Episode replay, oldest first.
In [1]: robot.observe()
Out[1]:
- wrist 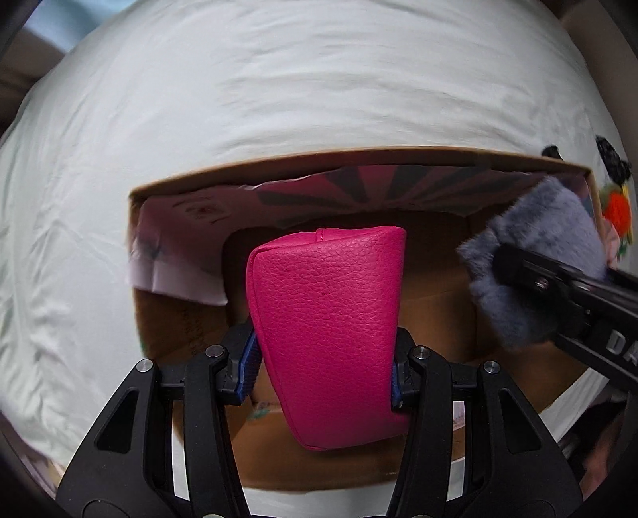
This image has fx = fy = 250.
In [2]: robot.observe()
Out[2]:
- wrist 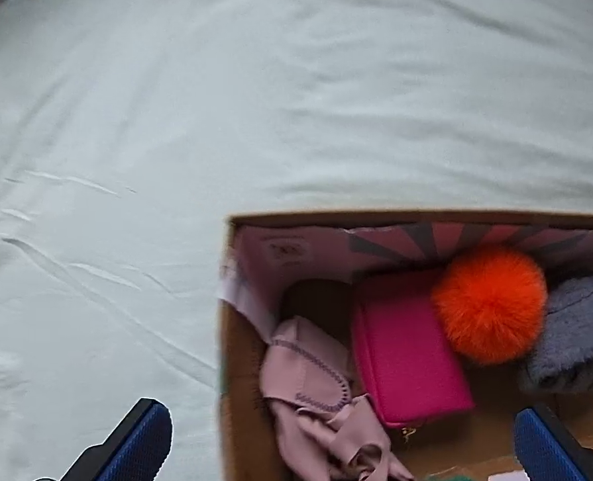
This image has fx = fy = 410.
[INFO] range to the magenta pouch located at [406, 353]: 233 millimeters.
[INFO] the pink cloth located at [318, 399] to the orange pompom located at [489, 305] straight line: 115 millimeters.
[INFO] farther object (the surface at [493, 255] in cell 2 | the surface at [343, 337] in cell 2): The surface at [343, 337] in cell 2.
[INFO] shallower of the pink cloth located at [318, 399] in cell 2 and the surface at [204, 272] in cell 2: The pink cloth located at [318, 399] in cell 2.
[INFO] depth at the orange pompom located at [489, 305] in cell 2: 209 millimeters.
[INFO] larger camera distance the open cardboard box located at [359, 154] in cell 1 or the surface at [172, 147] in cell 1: The surface at [172, 147] in cell 1.
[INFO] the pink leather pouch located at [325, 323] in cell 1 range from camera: 77 millimeters.
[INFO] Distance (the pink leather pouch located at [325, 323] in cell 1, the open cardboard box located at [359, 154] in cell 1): 67 millimeters.
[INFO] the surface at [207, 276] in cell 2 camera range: 307 millimeters.
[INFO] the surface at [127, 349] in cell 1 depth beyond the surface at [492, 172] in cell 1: 80 millimeters.
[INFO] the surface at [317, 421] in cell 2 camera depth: 223 millimeters.
